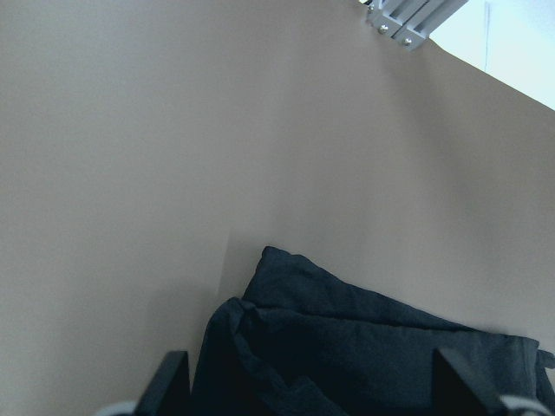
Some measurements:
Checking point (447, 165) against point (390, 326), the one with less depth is point (390, 326).
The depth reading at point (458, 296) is 38.6 cm.
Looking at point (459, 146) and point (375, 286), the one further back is point (459, 146).
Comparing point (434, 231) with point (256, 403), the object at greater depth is point (434, 231).
